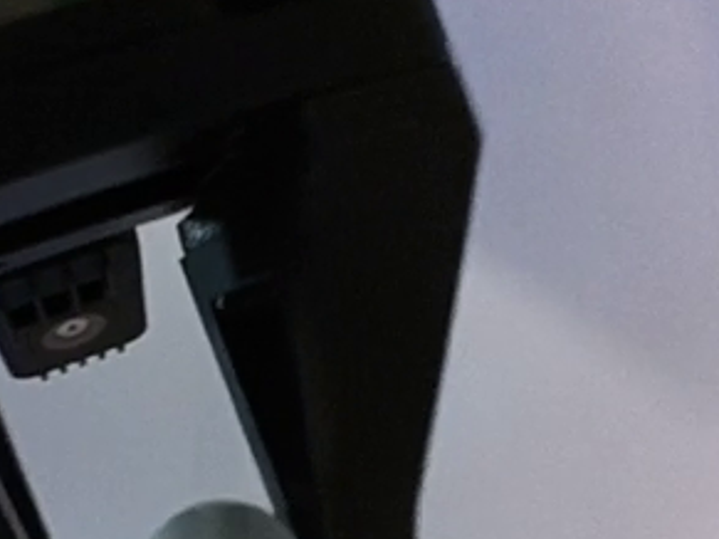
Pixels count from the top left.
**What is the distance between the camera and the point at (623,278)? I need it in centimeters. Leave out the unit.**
69.6

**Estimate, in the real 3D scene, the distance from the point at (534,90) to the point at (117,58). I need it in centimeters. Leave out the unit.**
74.1

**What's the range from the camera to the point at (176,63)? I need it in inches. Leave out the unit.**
2.8

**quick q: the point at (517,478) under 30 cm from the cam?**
no

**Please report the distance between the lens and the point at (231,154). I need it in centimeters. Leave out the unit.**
9.3

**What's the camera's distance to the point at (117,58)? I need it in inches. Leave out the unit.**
2.7

